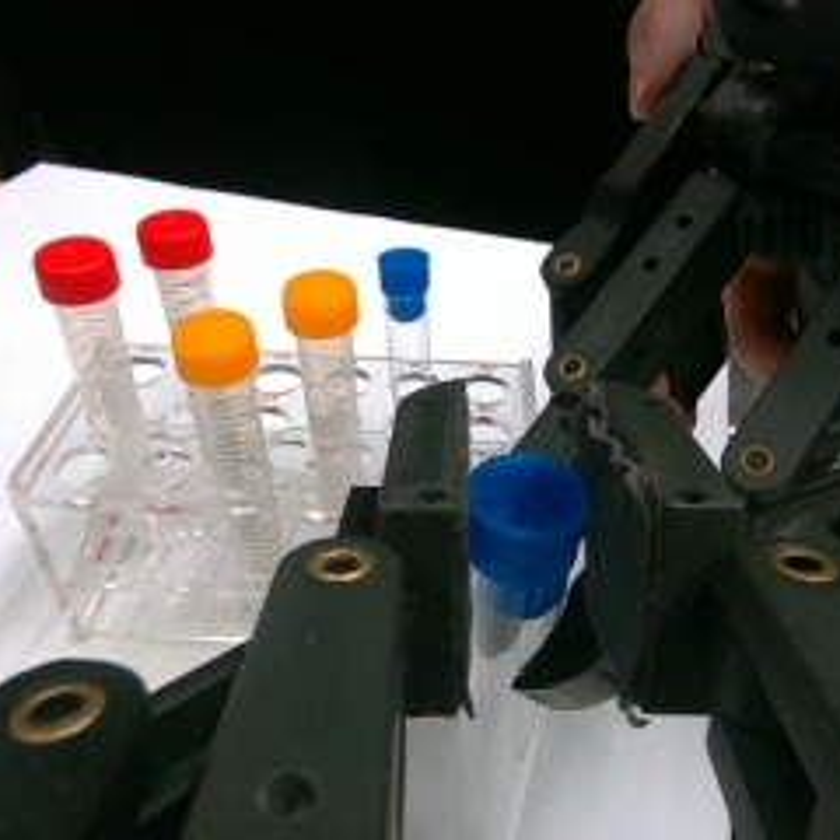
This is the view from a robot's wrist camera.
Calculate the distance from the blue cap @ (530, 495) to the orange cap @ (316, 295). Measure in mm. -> That's roughly 126 mm.
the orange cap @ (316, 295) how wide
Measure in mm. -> 19 mm or so.
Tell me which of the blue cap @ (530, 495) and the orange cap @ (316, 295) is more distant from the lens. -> Probably the orange cap.
